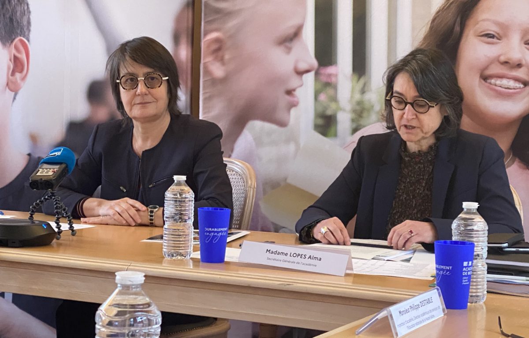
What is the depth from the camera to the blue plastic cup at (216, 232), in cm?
440.9
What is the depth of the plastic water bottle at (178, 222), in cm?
450.7
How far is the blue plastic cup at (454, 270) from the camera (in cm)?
408.0
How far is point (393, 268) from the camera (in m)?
4.39
